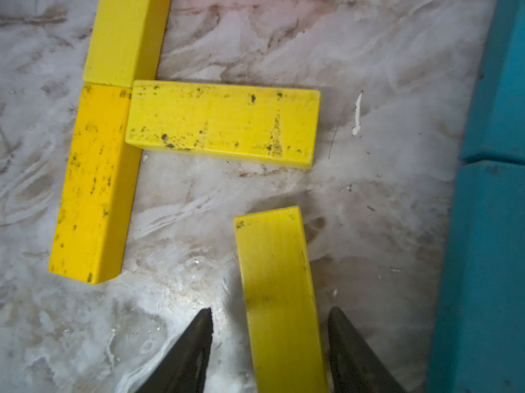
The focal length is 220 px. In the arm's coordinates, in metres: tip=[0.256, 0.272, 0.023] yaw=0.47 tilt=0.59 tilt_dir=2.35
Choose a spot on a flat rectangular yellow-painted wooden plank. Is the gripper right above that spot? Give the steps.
Flat rectangular yellow-painted wooden plank: at (277, 289)
Where the gripper would land: (272, 320)
Gap right in the picture ≈ 0.004 m
Gap up in the picture ≈ 0.016 m
Picture right, in the arm's axes = (cos(yaw), sin(yaw)) = (cos(0.47), sin(0.47)) = (0.892, 0.453)
Picture up, in the arm's axes = (-sin(yaw), cos(yaw)) = (-0.453, 0.892)
Move = gap right · picture right + gap up · picture up = 0.004 · (0.892, 0.453) + 0.016 · (-0.453, 0.892) = (-0.004, 0.016) m
Goal = tip + move = (0.256, 0.272) + (-0.004, 0.016) = (0.252, 0.288) m
Distance to move = √((-0.004)² + 0.016²) = 0.016 m
Lined up (within 0.02 m)? 0.016 < 0.02, so yes
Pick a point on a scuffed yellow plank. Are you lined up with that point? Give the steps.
Scuffed yellow plank: at (223, 121)
Where the gripper would land: (272, 320)
Gap right in the picture ≈ -0.021 m
Gap up in the picture ≈ 0.081 m
Picture right, in the arm's axes = (cos(yaw), sin(yaw)) = (cos(0.47), sin(0.47)) = (0.892, 0.453)
Picture up, in the arm's axes = (-sin(yaw), cos(yaw)) = (-0.453, 0.892)
Move = gap right · picture right + gap up · picture up = -0.021 · (0.892, 0.453) + 0.081 · (-0.453, 0.892) = (-0.055, 0.063) m
Goal = tip + move = (0.256, 0.272) + (-0.055, 0.063) = (0.201, 0.335) m
Distance to move = √((-0.055)² + 0.063²) = 0.084 m
Lined up (within 0.02 m)? 0.084 ≥ 0.02, so no
